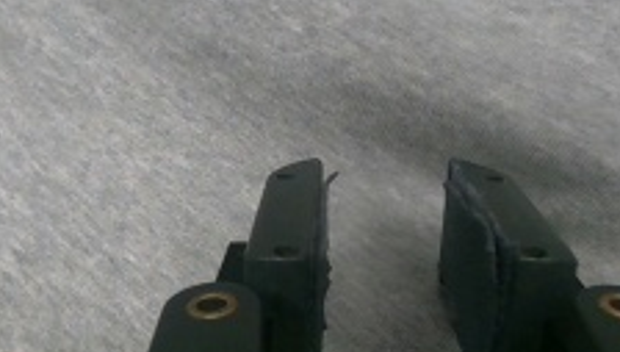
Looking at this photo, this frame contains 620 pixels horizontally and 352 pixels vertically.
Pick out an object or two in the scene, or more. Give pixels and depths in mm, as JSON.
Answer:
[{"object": "cloth", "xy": [98, 70], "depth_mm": 155}]

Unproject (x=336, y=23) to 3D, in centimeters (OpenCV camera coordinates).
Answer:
(0.7, -3.8, 15.2)

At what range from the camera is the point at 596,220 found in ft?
0.40

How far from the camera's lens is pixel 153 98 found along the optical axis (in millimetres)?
149

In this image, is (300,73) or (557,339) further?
(300,73)

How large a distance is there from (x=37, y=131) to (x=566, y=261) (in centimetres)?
12.6

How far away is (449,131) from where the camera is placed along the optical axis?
136mm

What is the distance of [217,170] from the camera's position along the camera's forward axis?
0.455ft

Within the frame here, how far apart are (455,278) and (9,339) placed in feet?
0.31

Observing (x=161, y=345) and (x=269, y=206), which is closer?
(x=161, y=345)

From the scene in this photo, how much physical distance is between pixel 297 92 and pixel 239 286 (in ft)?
0.25

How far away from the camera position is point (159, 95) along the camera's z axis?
14.9 cm

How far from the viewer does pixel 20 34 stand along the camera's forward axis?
163mm

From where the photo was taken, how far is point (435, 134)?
13.6 centimetres

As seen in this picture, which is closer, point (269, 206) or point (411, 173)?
point (269, 206)

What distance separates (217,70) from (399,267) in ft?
0.22

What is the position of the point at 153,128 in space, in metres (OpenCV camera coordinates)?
(-0.037, -0.011, 0.146)

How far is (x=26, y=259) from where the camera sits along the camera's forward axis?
0.444ft
